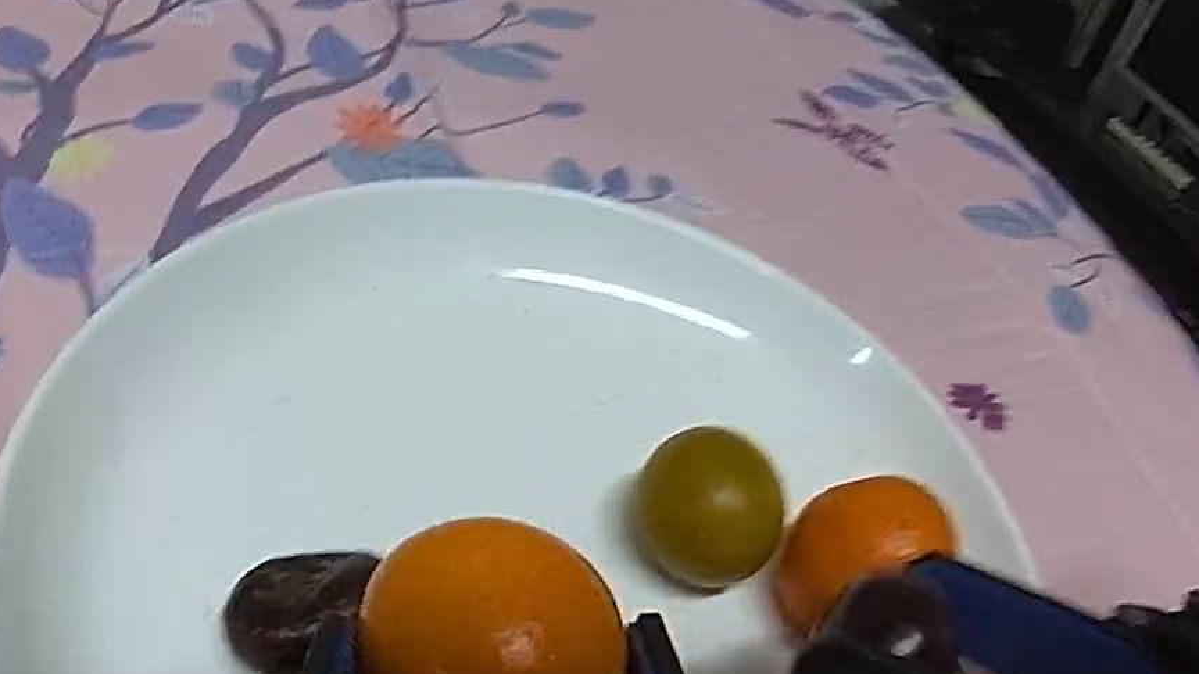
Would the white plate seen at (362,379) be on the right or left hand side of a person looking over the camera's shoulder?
left
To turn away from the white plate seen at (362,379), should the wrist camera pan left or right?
right
